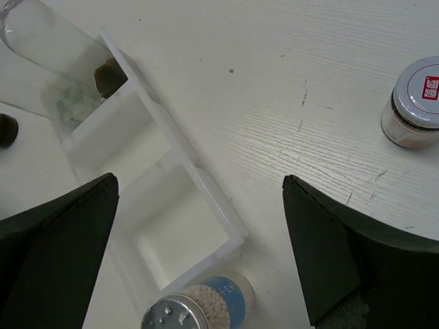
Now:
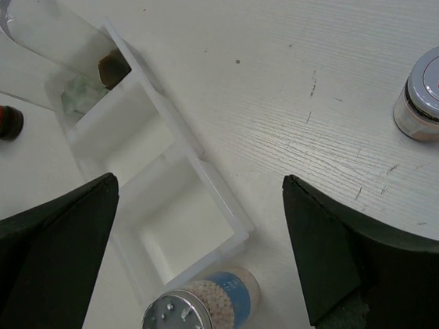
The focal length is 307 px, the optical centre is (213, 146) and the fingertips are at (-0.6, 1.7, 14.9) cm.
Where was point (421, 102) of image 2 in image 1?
[406, 112]
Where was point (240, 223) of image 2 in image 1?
[235, 229]
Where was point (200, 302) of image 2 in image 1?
[197, 306]
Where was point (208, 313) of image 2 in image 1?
[205, 317]
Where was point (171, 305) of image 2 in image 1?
[169, 310]
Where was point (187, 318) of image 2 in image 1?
[184, 322]
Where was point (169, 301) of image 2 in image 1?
[166, 305]
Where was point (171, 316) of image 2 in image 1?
[169, 320]
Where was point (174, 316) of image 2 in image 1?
[172, 319]
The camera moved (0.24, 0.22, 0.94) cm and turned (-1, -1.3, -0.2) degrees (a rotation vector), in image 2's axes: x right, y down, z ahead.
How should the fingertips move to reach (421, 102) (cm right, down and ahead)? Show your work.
Match in image 1: (406, 112)
Lens distortion: small
Corrected for the turn = (406, 112) rotated by (1, 1.3, 0.2) degrees = (416, 107)
Disparity in x = 416 − 421 = -5 px, too small to triangulate
Estimated depth ≈ 24.8 cm
Right of the camera ≈ 17.0 cm
Down from the camera ≈ -3.6 cm
From the fingertips = (right, down, depth) − fingertips = (17.0, -3.6, 24.8) − (-0.6, 1.7, 14.9) = (17.6, -5.3, 9.9) cm
Between the fingers? no
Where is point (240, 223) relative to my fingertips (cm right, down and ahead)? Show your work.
Match in image 1: (235, 229)
Lens distortion: small
Corrected for the turn = (235, 229) rotated by (1, 1.3, 0.2) degrees = (242, 224)
Disparity in x = 242 − 240 = 2 px, too small to triangulate
Estimated depth ≈ 30.2 cm
Right of the camera = (x − centre x) × depth / focal length = (240 − 213) × 30.2 / 307 = 2.7 cm
Down from the camera = (y − centre y) × depth / focal length = (223 − 146) × 30.2 / 307 = 7.6 cm
From the fingertips = (right, down, depth) − fingertips = (2.7, 7.6, 30.2) − (-0.6, 1.7, 14.9) = (3.3, 5.9, 15.3) cm
Between the fingers? no
